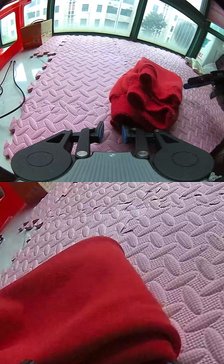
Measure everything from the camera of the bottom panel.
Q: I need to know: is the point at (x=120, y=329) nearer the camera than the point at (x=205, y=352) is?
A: yes
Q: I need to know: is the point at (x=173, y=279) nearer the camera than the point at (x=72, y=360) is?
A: no
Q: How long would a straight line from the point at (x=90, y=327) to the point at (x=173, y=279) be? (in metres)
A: ~0.131 m
